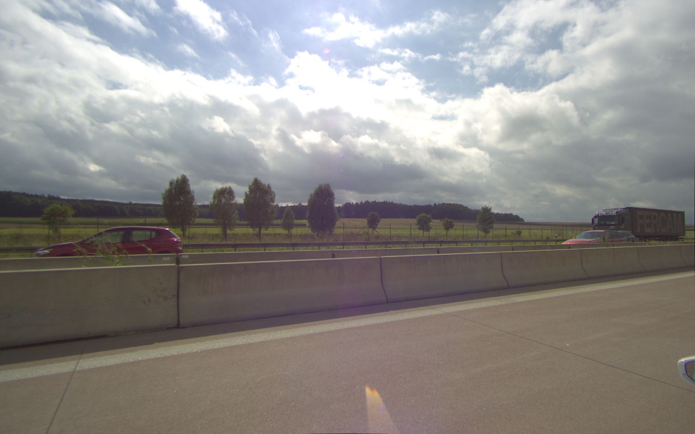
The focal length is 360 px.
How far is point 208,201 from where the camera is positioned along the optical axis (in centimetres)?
6740

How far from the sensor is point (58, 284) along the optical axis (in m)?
4.38

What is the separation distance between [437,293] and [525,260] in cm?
328

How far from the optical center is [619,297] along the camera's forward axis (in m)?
7.14

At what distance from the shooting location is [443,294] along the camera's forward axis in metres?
7.26

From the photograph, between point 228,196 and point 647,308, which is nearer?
point 647,308

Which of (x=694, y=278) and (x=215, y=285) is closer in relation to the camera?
(x=215, y=285)

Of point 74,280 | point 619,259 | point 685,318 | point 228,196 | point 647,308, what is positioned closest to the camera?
point 74,280

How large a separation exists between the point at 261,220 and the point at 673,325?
68.9 meters

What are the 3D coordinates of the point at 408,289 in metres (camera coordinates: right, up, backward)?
(1.13, -1.31, -6.93)

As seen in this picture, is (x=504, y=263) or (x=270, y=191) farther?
(x=270, y=191)

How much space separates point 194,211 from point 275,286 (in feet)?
215

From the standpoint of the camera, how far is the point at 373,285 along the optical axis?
6.61 meters

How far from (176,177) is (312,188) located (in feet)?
88.2

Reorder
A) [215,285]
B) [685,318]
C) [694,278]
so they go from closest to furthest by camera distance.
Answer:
[215,285], [685,318], [694,278]

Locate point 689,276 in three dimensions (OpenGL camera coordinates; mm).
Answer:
(9840, -1577, -10337)

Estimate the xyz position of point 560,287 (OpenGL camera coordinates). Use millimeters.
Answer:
(4796, -1493, -8134)

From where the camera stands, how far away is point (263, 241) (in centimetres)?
2396

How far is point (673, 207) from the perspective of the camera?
42.9 meters

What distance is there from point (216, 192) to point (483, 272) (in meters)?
66.5

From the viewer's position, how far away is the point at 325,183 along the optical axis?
79646mm

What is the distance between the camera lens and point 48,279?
4.31 meters

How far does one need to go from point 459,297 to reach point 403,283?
3.75 feet
